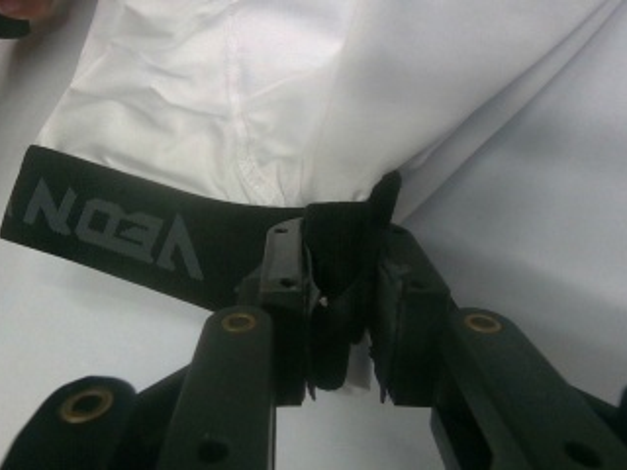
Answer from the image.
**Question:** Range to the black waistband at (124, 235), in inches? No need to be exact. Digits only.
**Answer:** 5

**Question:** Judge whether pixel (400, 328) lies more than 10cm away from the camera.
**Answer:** no

